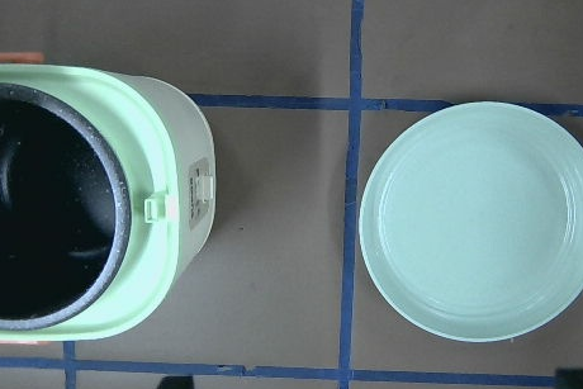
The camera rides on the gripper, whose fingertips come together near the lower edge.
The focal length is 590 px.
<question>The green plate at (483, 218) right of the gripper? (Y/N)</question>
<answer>Y.</answer>
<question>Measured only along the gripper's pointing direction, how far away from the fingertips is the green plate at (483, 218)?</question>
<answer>About 0.334 m.</answer>
